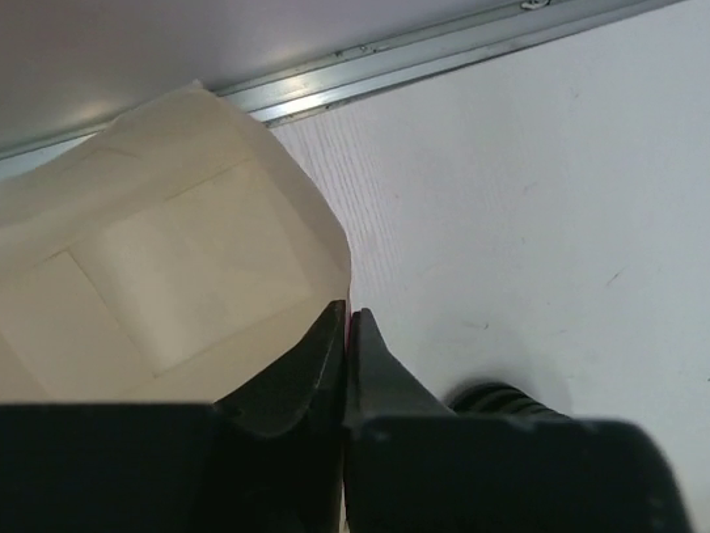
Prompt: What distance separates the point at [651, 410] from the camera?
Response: 0.445 m.

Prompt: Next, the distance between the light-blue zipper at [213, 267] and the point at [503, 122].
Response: No light-blue zipper in this image.

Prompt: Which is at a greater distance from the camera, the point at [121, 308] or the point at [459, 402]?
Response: The point at [459, 402].

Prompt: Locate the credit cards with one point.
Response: Not in frame.

